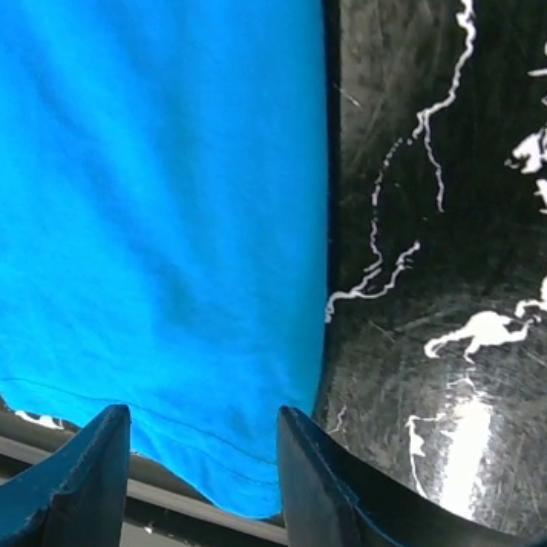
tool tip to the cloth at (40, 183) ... 7.4cm
